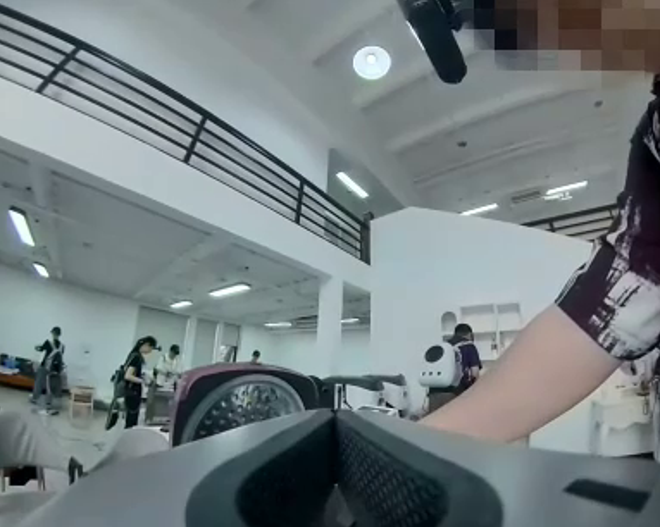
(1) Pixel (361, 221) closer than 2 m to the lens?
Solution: No
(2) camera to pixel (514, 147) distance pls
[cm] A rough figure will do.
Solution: Approx. 455 cm
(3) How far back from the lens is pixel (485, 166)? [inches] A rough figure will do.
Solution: Approx. 204 in
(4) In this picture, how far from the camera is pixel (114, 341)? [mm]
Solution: Approx. 4714 mm
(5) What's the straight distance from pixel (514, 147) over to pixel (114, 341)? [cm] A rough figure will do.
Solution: Approx. 962 cm
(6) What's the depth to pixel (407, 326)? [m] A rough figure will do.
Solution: Approx. 3.38 m
